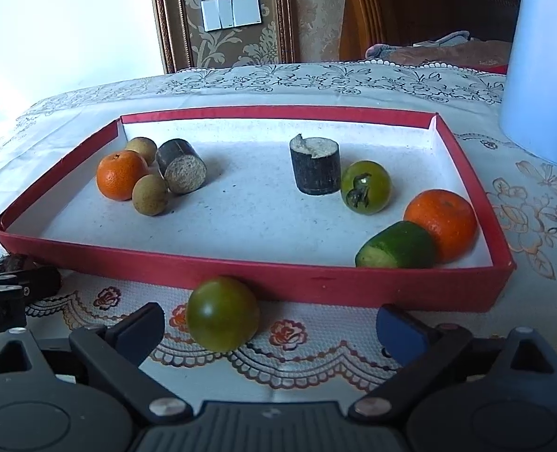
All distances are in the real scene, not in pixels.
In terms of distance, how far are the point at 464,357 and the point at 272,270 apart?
0.091m

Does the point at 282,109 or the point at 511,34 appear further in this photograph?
the point at 511,34

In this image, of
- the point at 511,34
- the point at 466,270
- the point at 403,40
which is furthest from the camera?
the point at 511,34

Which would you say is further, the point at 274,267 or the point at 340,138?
the point at 340,138

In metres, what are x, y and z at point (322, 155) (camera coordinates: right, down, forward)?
(0.028, -0.046, 0.223)

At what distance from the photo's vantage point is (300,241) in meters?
0.206

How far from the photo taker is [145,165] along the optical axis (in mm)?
255

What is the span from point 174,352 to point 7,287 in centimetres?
9.1

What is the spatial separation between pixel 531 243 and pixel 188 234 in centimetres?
22.7

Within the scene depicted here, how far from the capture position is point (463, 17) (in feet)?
4.134

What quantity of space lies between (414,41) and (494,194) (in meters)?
1.173

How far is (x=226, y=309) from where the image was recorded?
0.139 meters

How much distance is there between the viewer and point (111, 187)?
24.4 cm

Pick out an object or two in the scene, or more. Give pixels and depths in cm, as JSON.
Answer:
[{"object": "red tray", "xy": [280, 278], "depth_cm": 15.3}, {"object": "green tomato", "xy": [223, 314], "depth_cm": 13.9}]

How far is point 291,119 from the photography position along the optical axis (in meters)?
0.301

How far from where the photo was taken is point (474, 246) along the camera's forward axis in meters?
0.175

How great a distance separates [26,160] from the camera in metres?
0.358

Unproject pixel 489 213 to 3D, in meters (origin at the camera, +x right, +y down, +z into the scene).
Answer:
(0.115, -0.006, 0.167)
